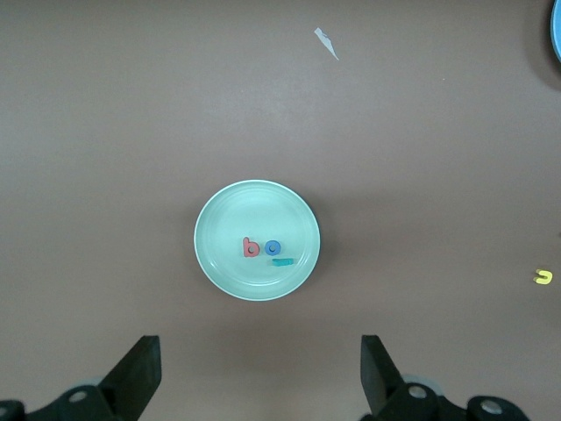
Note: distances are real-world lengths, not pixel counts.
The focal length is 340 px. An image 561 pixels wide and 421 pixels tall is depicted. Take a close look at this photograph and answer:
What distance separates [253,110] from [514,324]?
1.875 ft

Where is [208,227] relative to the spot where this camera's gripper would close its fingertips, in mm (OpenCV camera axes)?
(-109, -41, 379)

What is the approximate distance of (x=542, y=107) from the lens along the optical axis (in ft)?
1.683

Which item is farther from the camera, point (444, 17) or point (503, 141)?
point (503, 141)

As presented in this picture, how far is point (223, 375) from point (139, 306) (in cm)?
19.4

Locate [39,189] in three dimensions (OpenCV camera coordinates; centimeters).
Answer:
(-39.6, -4.0, 54.6)

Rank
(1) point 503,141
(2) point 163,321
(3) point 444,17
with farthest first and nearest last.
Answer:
(2) point 163,321, (1) point 503,141, (3) point 444,17

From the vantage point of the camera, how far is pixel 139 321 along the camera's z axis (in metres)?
0.591

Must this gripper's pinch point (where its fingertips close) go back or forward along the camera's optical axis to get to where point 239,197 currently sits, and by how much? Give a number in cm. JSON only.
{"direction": "forward", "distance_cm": 37.3}

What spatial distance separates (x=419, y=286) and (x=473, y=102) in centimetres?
30.5

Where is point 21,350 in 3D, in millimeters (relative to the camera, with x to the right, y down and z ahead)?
(-470, 244, 605)

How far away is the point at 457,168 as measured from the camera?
1.750 feet

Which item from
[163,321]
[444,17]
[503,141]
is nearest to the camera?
[444,17]

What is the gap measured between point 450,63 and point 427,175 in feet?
0.553

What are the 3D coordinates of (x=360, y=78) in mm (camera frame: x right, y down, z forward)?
(116, -204, 508)

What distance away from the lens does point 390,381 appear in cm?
11.4

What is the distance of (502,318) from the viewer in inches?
22.99

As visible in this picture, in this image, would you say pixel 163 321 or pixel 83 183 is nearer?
pixel 83 183

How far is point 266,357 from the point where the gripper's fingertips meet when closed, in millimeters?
479

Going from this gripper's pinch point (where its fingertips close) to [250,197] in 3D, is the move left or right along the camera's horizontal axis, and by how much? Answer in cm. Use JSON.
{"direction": "left", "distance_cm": 4.2}

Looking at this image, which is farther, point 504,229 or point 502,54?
point 504,229

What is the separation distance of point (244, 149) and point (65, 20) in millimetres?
320

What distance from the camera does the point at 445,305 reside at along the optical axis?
1.903 ft

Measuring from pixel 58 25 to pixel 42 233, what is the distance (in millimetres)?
324

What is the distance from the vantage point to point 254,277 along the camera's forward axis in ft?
1.856

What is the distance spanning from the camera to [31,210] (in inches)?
21.79

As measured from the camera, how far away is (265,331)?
0.593 meters
